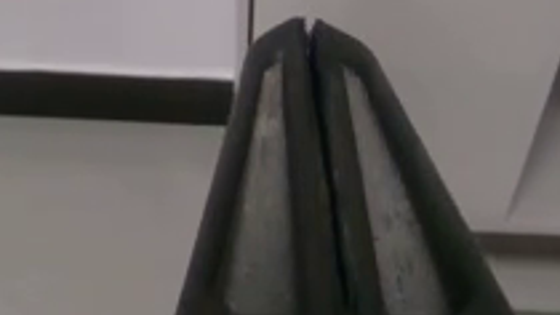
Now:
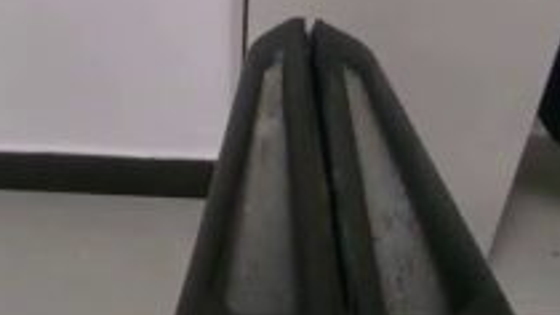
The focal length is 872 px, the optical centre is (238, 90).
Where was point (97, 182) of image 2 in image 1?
[92, 106]
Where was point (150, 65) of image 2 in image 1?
out of view
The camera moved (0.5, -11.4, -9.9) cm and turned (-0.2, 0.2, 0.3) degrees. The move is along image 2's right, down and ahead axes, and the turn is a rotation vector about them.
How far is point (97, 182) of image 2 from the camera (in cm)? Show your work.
Match in image 1: (92, 106)
Lens distortion: small
Corrected for the turn = (92, 106) rotated by (0.2, -0.2, -0.3) degrees = (89, 104)
Disparity in y = 104 − 182 = -78 px
Pixels from centre = 104 − 90 = 14 px
Depth = (focal length × move down − pixels from centre × move ahead) / disparity = (872 × (-11.4) − 14 × (-9.9)) / (-78) = (-9940.8 − (-138.6)) / (-78) = -9802.2 / (-78) = 125.7 cm
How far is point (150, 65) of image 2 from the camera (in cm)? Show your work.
Match in image 1: out of view, so can't triangulate
Depth by eye ≈ 109.7 cm
